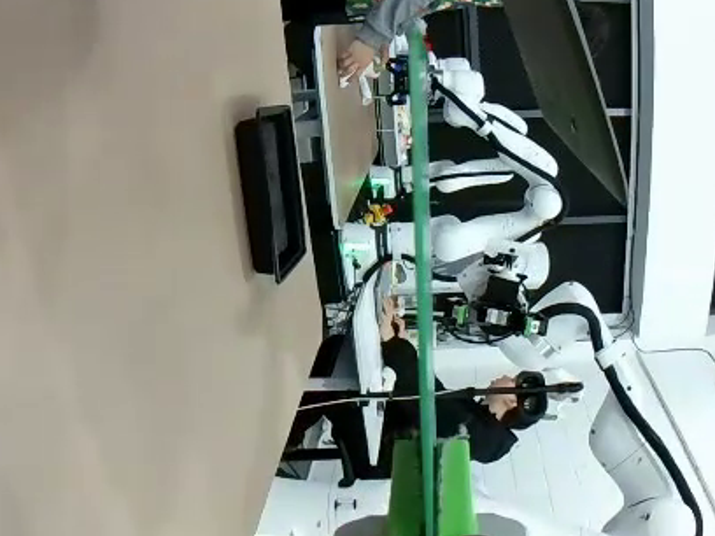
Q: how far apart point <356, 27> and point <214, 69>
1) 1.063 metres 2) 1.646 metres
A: 2
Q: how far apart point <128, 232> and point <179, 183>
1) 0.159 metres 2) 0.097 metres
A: 2
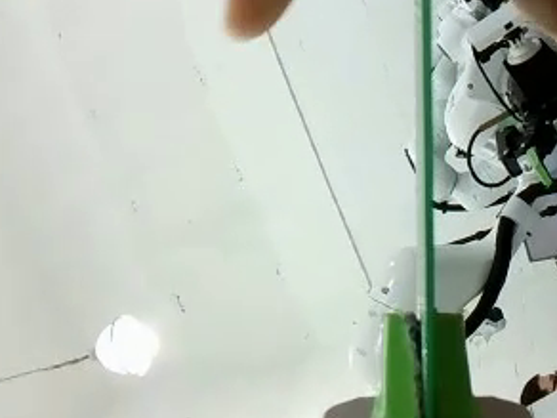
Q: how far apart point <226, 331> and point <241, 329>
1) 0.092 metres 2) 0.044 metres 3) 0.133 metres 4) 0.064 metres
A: 3
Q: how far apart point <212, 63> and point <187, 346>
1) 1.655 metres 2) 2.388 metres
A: 2
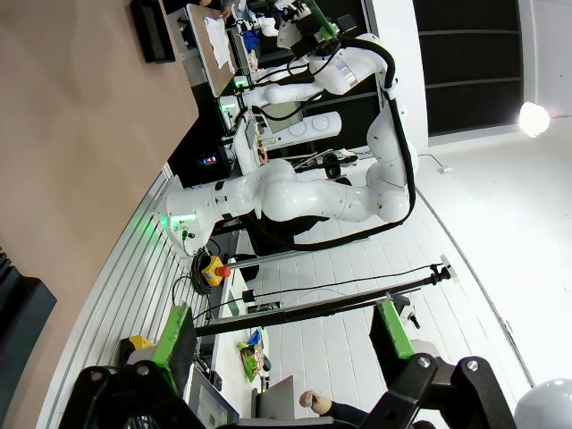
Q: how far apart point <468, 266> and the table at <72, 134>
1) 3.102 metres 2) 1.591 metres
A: 1
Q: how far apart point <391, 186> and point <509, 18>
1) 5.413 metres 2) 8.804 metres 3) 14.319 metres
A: 1
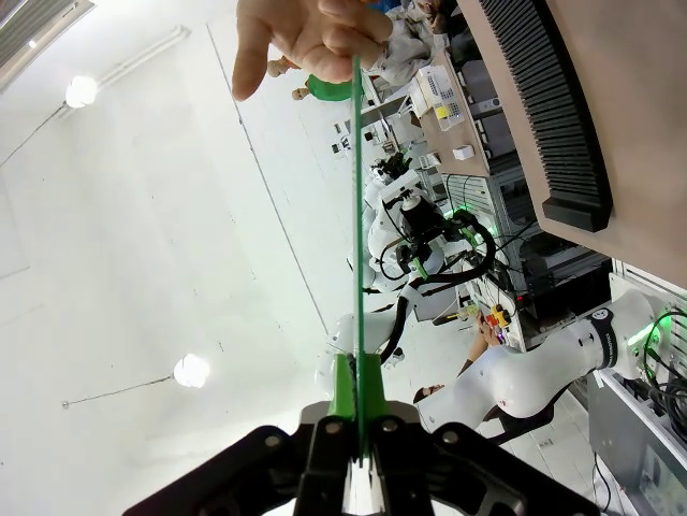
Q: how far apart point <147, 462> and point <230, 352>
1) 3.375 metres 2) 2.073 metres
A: 2
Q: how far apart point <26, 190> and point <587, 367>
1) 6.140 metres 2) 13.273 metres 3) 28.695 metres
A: 1
